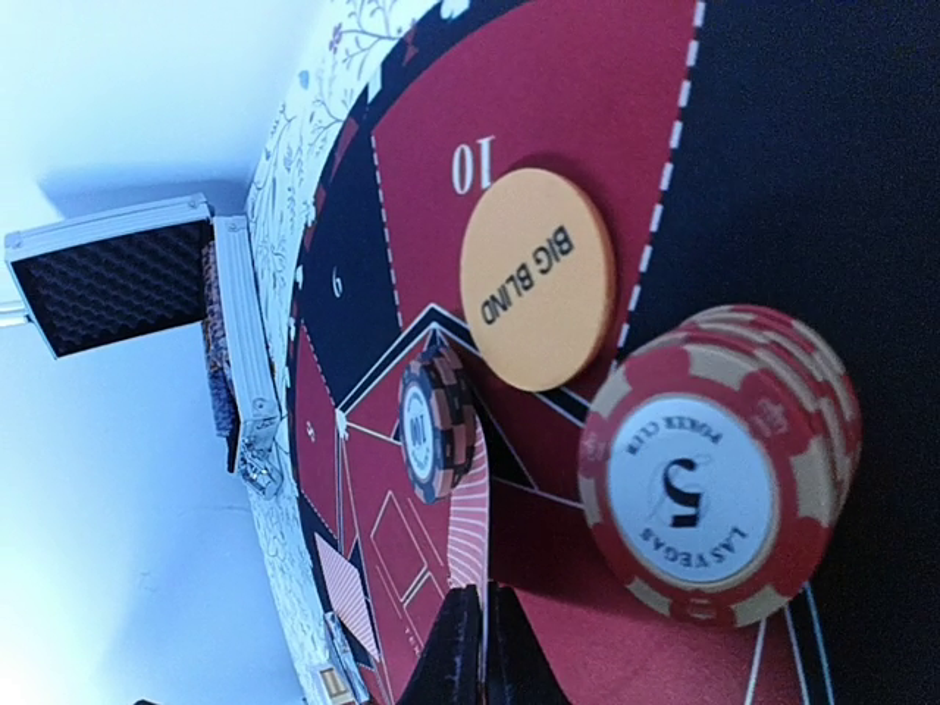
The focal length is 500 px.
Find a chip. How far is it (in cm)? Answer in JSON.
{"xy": [435, 400], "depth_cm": 12.3}
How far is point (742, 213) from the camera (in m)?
0.068
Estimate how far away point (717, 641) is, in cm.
7.6
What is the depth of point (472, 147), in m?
0.124
